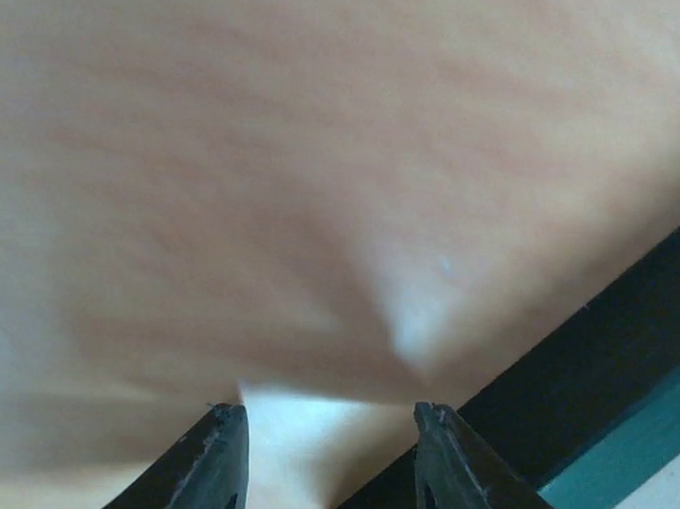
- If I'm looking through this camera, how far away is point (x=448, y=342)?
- 4.0 inches.
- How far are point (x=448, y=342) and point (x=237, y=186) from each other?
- 2.0 inches.
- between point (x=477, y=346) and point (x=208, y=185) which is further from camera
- Point (x=477, y=346).
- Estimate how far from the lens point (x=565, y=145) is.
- 3.7 inches.
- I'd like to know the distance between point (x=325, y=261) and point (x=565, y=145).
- 1.9 inches.
